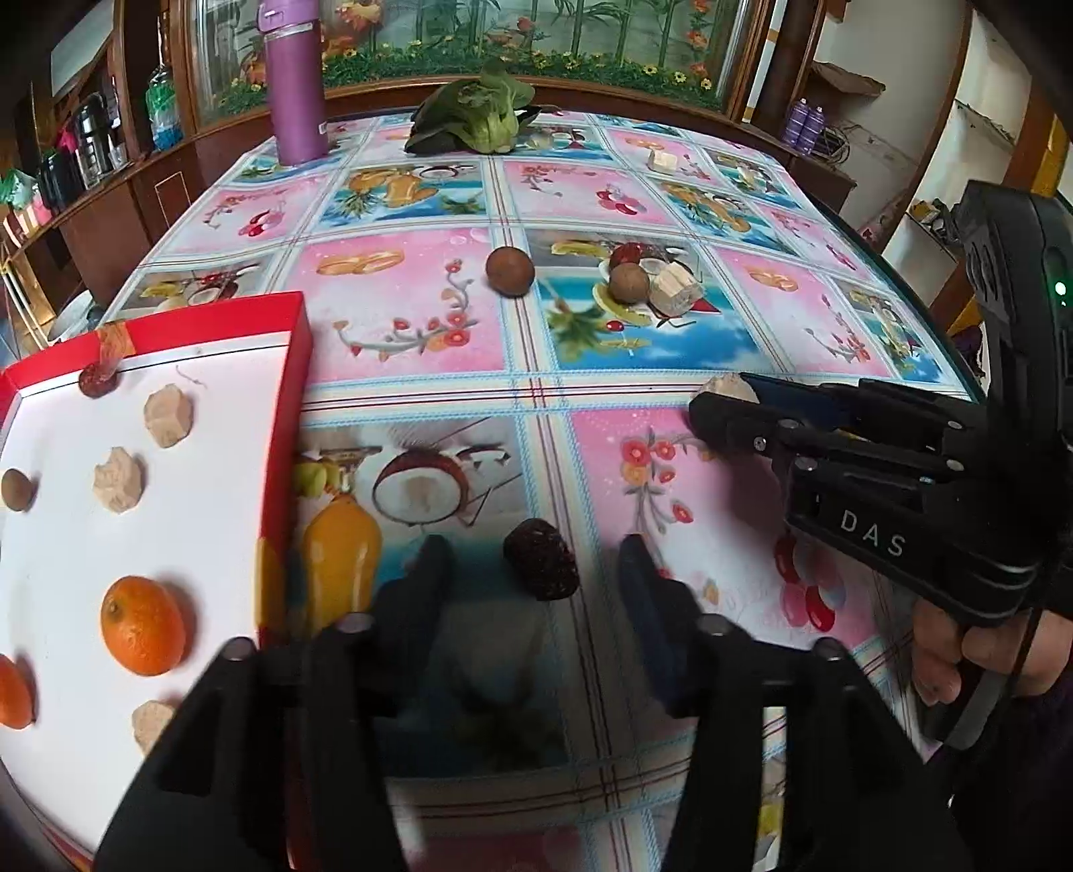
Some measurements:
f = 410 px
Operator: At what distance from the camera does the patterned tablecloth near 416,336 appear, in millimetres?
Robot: Approximately 181 mm.
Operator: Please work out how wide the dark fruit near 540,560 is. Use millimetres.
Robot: Approximately 20 mm.
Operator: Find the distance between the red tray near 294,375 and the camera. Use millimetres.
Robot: Approximately 141 mm.
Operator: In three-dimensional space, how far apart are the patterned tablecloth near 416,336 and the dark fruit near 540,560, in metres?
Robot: Approximately 0.117 m.
